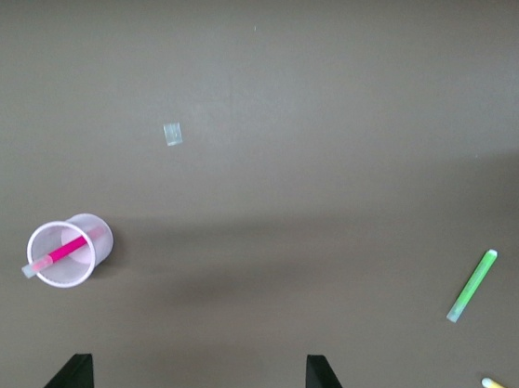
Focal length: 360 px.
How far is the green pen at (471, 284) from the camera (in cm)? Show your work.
Physical span ≈ 13.3 cm
Edge pixels: (450, 319), (494, 249)
Span in pixels = sqrt((494 - 450)^2 + (319 - 249)^2) = 83 px
Depth = focal length * physical span / span in pixels = 360 * 13.3 / 83 = 57.7 cm
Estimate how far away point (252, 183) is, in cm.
55.2
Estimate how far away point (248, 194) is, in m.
0.556
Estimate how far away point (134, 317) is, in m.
0.596
